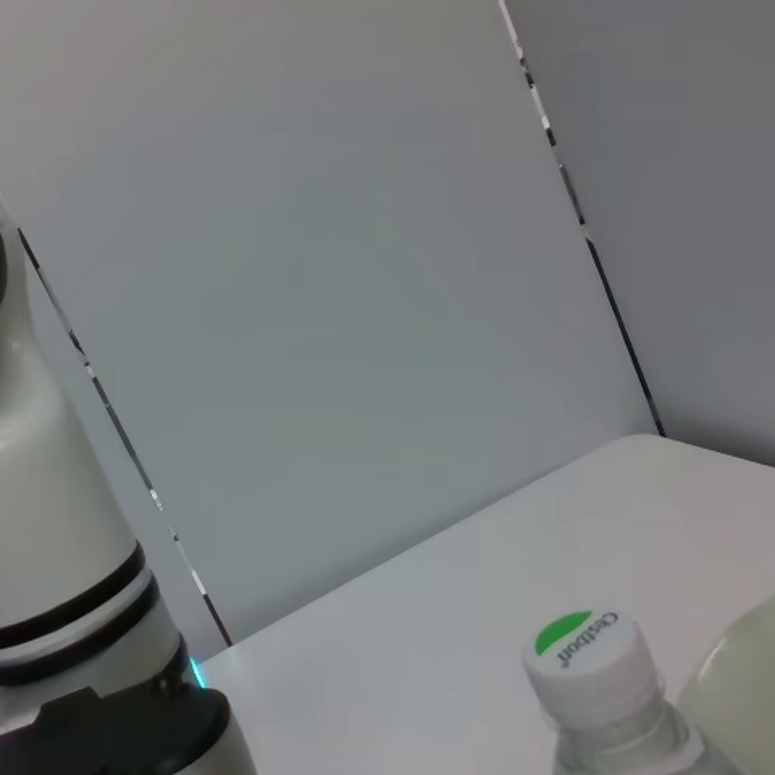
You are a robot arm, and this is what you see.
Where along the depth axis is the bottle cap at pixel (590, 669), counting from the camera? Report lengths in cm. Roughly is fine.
25 cm
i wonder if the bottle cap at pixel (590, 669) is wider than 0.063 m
nope
